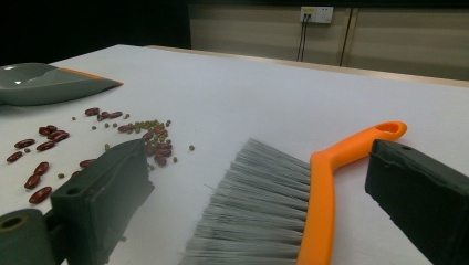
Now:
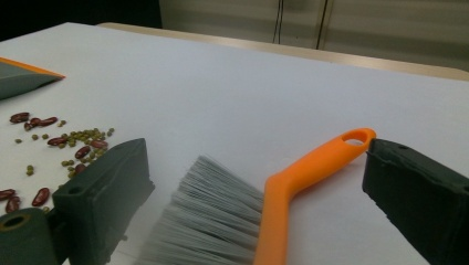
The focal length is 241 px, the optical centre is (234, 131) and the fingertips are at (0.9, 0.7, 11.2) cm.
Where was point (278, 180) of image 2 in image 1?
[322, 155]
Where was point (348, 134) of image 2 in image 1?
[382, 125]
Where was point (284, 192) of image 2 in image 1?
[329, 164]
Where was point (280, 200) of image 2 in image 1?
[325, 170]
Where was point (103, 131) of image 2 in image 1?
[162, 122]
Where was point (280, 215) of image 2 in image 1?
[327, 183]
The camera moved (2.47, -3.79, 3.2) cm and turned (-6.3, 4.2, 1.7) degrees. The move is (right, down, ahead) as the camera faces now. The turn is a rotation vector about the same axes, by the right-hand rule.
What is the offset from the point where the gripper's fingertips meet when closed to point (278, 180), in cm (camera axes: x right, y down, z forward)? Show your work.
Same point in image 1: (322, 155)
Lens distortion: small
Without the rotation = (322, 155) rotated by (6.3, -4.2, -1.7) degrees = (302, 126)
Parallax in y = 126 − 180 = -54 px
Pixels from centre = 126 − 131 = -5 px
Depth = (focal length × move down − pixels from centre × move ahead) / parallax = (241 × (-3.79) − (-5) × 3.2) / (-54) = (-913.39 − (-16)) / (-54) = -897.39 / (-54) = 16.6 cm
Right of the camera = (x − centre x) × depth / focal length = (278 − 234) × 16.6 / 241 = 3.0 cm
Down from the camera = (y − centre y) × depth / focal length = (180 − 131) × 16.6 / 241 = 3.4 cm
From the fingertips = (right, down, depth) − fingertips = (3.0, 3.4, 16.6) − (0.9, 0.7, 11.2) = (2.1, 2.7, 5.4) cm
Between the fingers? no
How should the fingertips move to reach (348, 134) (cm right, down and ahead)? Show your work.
Same point in image 1: (382, 125)
Lens distortion: small
Without the rotation = (382, 125) rotated by (6.3, -4.2, -1.7) degrees = (359, 95)
Parallax in y = 95 − 134 = -39 px
Pixels from centre = 95 − 131 = -36 px
Depth = (focal length × move down − pixels from centre × move ahead) / parallax = (241 × (-3.79) − (-36) × 3.2) / (-39) = (-913.39 − (-115.2)) / (-39) = -798.19 / (-39) = 20.5 cm
Right of the camera = (x − centre x) × depth / focal length = (348 − 234) × 20.5 / 241 = 9.7 cm
Down from the camera = (y − centre y) × depth / focal length = (134 − 131) × 20.5 / 241 = 0.3 cm
From the fingertips = (right, down, depth) − fingertips = (9.7, 0.3, 20.5) − (0.9, 0.7, 11.2) = (8.8, -0.4, 9.3) cm
Between the fingers? no
